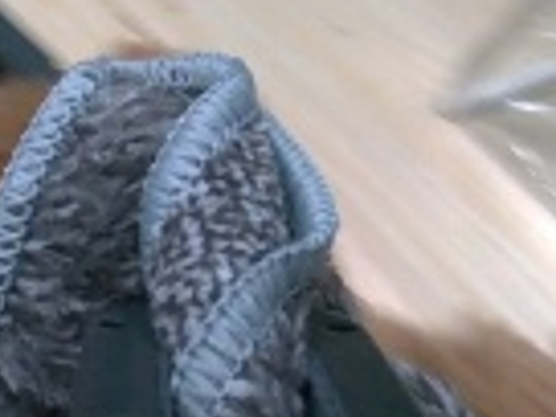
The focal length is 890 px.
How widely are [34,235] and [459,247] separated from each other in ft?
0.782

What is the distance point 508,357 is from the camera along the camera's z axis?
0.288 meters

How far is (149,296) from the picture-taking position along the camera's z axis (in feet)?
0.311

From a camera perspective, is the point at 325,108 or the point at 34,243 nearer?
the point at 34,243

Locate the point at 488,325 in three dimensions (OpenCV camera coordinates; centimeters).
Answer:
(6.6, 3.8, 29.8)

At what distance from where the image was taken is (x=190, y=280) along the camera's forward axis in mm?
93

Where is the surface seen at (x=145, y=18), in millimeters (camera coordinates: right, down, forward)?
(-65, -90, 431)

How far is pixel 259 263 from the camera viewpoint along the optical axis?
95mm

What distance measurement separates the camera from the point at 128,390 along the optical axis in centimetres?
7.9

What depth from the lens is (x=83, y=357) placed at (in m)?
0.086

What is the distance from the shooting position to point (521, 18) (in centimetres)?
43.8

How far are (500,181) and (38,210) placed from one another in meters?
0.270

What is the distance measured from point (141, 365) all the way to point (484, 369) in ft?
0.707

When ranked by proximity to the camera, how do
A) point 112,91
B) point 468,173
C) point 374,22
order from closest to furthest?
point 112,91, point 468,173, point 374,22

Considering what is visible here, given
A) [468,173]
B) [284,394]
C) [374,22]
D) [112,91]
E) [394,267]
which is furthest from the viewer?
[374,22]

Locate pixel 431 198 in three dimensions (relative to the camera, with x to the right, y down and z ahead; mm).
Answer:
(55, -3, 343)

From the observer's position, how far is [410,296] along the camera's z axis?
1.005ft

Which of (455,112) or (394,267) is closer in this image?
(394,267)

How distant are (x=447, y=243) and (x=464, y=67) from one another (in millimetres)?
111

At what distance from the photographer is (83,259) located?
0.105m

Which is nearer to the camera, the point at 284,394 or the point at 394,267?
the point at 284,394
